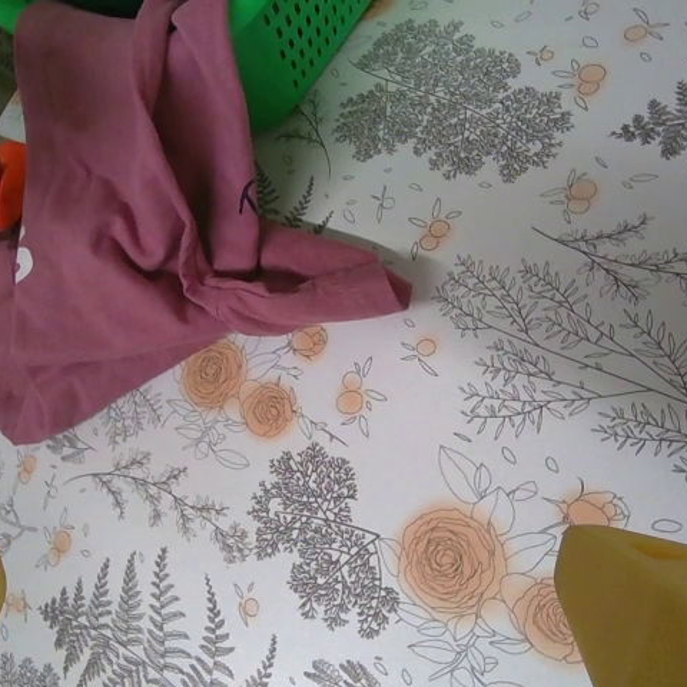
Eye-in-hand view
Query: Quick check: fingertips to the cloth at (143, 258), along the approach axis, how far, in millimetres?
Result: 201 millimetres.
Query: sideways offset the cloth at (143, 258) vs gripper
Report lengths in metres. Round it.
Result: 0.06 metres left.
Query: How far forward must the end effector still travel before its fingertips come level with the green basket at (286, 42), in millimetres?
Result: 251 millimetres.
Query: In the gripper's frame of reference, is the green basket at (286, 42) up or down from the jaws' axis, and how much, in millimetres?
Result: 91 millimetres up.
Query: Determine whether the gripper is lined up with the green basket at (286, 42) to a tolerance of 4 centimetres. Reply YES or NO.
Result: NO.
